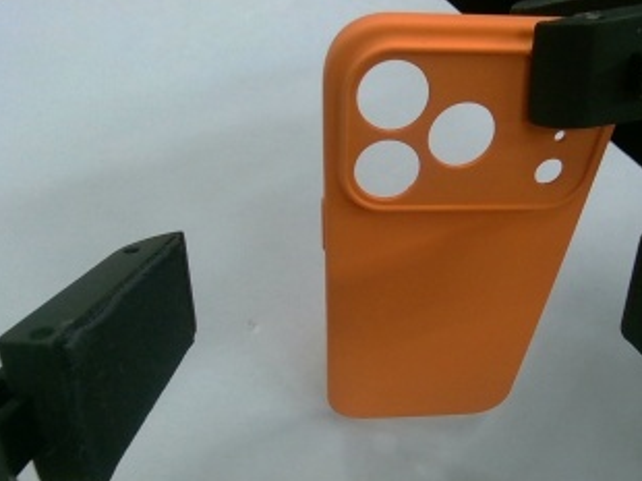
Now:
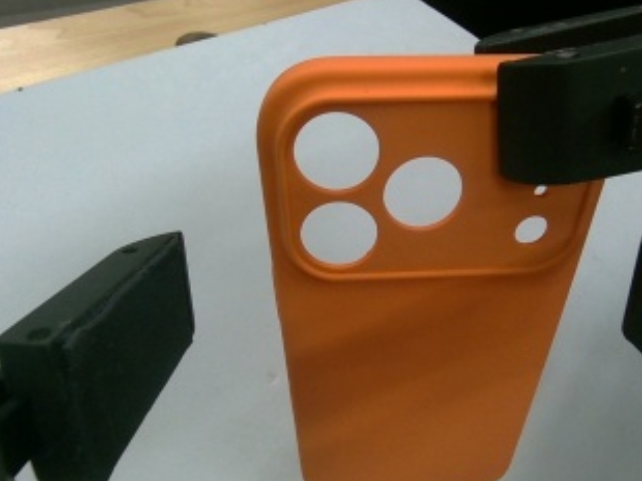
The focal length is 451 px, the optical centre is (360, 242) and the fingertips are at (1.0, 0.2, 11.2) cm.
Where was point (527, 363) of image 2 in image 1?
[534, 294]
